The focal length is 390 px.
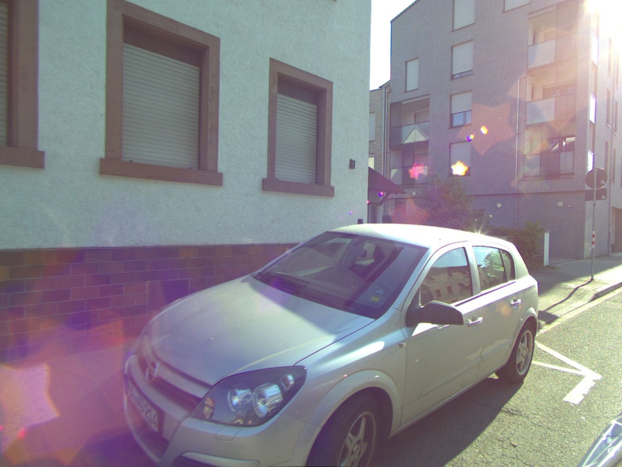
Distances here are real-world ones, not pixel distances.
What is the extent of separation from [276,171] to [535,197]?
19.2 metres

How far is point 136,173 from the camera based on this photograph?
4320mm

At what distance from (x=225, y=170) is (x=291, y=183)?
109 centimetres

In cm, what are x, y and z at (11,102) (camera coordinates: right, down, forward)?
(-284, -119, 366)

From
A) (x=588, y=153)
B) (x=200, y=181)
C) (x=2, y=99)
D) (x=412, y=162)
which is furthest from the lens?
(x=412, y=162)

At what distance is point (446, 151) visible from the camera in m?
23.8

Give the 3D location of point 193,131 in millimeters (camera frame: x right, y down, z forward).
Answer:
(-1512, -1260, 4949)

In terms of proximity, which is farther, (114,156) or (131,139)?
(131,139)

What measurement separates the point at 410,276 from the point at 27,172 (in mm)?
4063

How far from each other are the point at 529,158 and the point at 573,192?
9.16 ft

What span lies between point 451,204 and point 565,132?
436 inches

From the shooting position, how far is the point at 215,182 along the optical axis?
498cm

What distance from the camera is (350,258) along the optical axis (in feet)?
13.6

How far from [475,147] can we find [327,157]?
1894 centimetres

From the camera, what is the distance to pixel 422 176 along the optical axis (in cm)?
2506

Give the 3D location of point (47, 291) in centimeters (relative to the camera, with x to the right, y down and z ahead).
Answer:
(-255, 54, 375)

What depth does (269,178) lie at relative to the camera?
5.57 meters

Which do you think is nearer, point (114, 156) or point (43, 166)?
point (43, 166)

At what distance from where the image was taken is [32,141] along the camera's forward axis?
3685 millimetres

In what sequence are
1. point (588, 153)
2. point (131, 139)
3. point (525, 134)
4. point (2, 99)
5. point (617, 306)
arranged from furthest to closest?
point (525, 134) > point (588, 153) > point (617, 306) > point (131, 139) > point (2, 99)

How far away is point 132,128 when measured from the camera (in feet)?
14.6

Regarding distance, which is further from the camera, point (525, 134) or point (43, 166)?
point (525, 134)

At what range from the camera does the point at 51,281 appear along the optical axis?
376 cm
